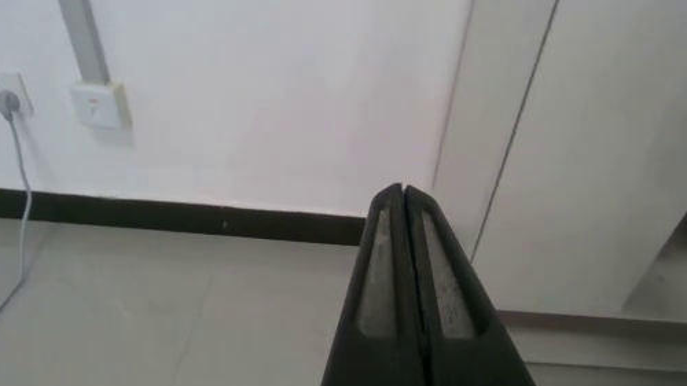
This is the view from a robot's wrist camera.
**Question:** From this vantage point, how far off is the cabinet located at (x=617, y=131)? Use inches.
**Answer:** 16.2 in

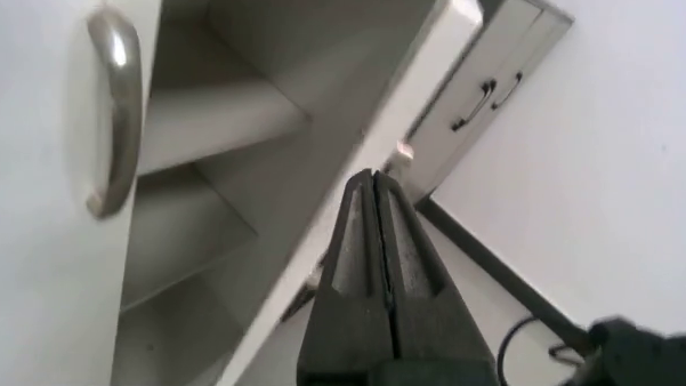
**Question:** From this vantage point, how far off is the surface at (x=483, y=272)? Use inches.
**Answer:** 54.8 in

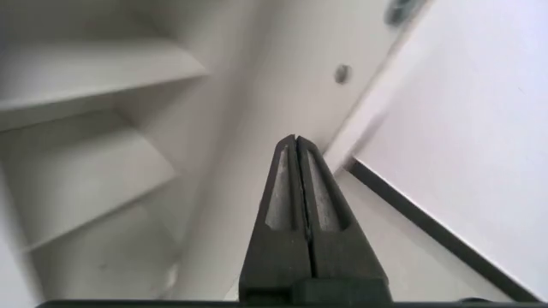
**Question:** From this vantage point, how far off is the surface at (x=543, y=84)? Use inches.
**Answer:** 23.4 in

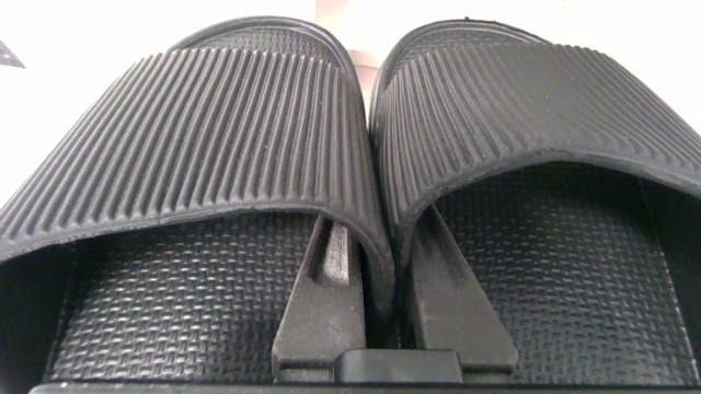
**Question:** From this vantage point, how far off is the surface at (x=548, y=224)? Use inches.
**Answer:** 5.2 in

